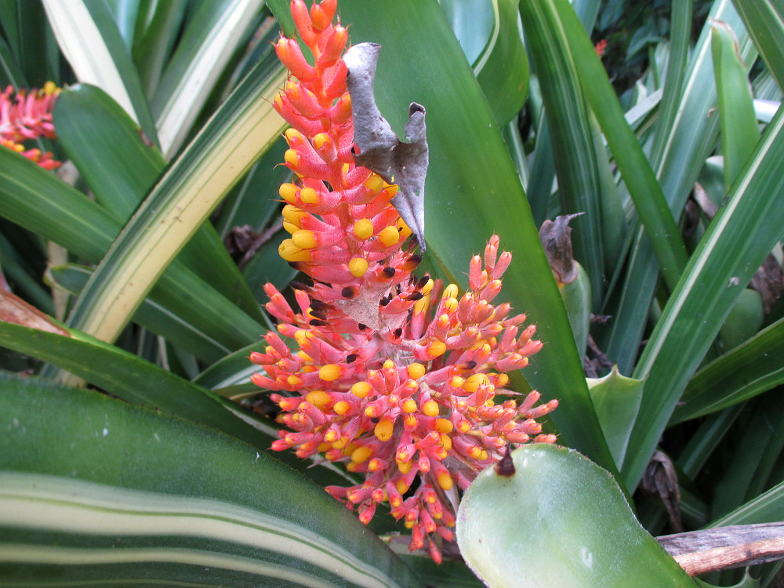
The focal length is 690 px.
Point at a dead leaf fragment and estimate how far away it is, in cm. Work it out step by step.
Location: (386, 139)
Edge pixels: (353, 46), (423, 250)
Apparent size = √((423 − 353)² + (250 − 46)²) = 216 px
Actual size ≈ 10.0 cm
Distance = focal length × actual size ÷ apparent size = 690 × 10.0 ÷ 216 = 31.9 cm
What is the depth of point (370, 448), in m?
0.450
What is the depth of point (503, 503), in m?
0.373
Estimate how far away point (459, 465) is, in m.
0.472
